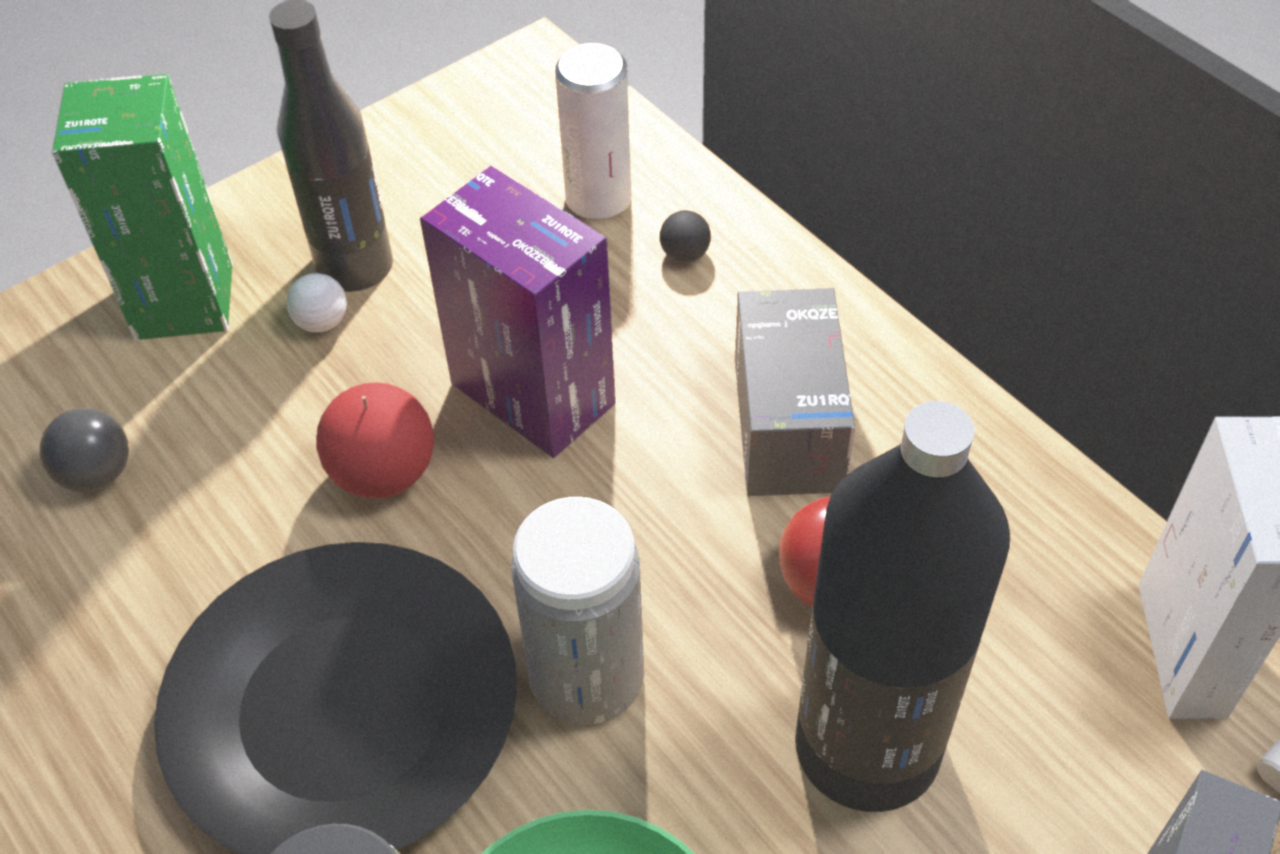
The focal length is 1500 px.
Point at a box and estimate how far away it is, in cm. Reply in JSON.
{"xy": [145, 204], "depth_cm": 100.4}
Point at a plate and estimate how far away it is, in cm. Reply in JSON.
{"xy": [335, 698], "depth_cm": 92.2}
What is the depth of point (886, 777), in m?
0.836
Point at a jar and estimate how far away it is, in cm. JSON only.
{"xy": [580, 609], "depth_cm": 80.3}
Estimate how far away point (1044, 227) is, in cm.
124.1
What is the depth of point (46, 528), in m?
1.008
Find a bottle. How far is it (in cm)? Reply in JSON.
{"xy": [328, 157], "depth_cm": 102.7}
